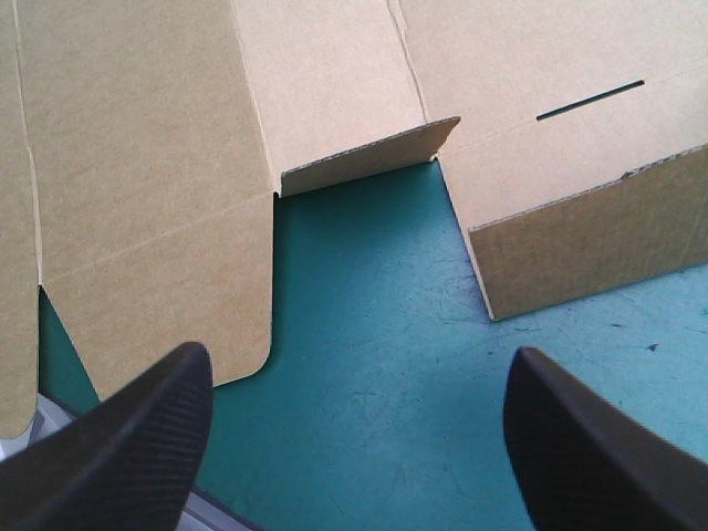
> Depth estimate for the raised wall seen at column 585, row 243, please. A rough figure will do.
The distance from the camera to the raised wall seen at column 585, row 243 is 0.25 metres.
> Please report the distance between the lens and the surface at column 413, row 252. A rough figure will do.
The surface at column 413, row 252 sits 0.32 metres from the camera.
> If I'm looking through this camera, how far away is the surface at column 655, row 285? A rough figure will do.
The camera sees the surface at column 655, row 285 at a depth of 0.29 metres.
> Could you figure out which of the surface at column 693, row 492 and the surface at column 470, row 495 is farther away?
Of the surface at column 693, row 492 and the surface at column 470, row 495, the one with the larger depth is the surface at column 470, row 495.
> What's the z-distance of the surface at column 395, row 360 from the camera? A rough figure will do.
The depth of the surface at column 395, row 360 is 0.31 metres.
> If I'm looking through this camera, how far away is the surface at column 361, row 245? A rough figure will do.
The estimated depth of the surface at column 361, row 245 from the camera is 0.33 metres.
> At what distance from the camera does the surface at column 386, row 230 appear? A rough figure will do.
The surface at column 386, row 230 is at a depth of 0.33 metres.
